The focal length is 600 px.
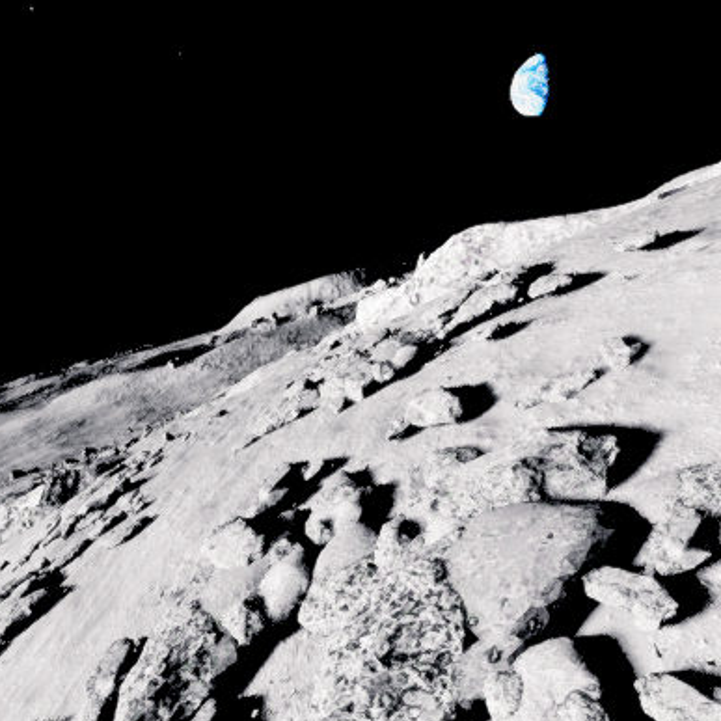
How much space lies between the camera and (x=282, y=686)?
6.17m

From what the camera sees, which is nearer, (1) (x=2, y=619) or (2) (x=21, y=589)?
(1) (x=2, y=619)

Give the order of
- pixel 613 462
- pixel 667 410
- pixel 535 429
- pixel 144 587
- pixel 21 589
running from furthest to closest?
pixel 21 589
pixel 144 587
pixel 535 429
pixel 667 410
pixel 613 462

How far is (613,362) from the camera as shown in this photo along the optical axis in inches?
300

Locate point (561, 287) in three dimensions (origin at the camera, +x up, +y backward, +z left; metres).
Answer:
(1.28, -10.99, -3.50)

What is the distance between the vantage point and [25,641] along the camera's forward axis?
10895 mm

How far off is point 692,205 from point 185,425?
22764 millimetres

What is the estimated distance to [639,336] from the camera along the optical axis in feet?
26.0

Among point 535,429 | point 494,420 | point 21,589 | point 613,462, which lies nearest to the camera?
point 613,462

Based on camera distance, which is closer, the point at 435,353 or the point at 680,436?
the point at 680,436

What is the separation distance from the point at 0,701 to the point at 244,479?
17.9 ft

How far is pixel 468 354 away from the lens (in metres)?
11.0

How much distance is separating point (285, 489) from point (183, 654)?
312cm

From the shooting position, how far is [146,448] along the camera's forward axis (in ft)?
93.8

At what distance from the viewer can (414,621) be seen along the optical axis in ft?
17.0

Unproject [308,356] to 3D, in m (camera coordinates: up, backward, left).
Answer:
(0.15, -29.53, 2.73)

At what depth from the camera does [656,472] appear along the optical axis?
5.81 metres

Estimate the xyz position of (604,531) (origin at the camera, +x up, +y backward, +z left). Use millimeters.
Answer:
(-1445, -5236, -2013)

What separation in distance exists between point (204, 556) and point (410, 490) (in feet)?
10.5

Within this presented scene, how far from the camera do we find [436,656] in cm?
492

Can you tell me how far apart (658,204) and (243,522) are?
41.4 ft

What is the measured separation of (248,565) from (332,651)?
2.52 m

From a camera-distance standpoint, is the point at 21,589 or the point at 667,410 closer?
the point at 667,410
